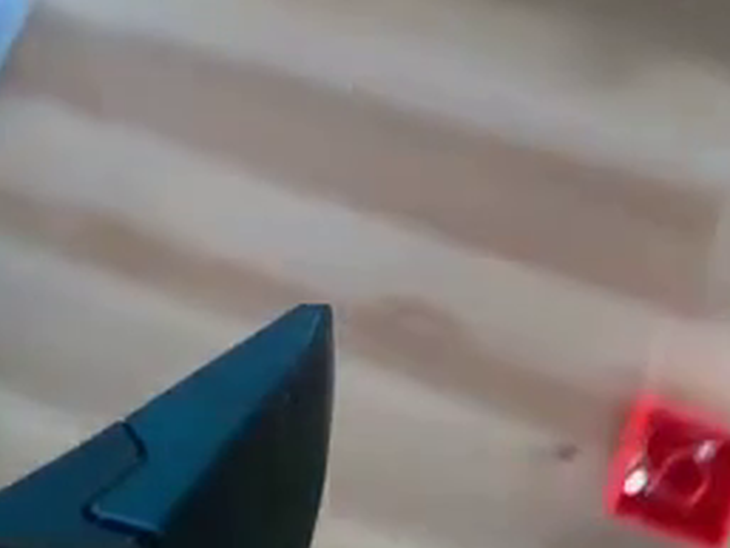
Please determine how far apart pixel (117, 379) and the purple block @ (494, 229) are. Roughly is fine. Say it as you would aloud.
Not in this picture

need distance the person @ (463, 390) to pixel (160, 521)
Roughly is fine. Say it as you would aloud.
No person in this image

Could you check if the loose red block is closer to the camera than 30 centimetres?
Yes

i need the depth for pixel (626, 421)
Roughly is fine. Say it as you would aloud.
Twenty-seven centimetres

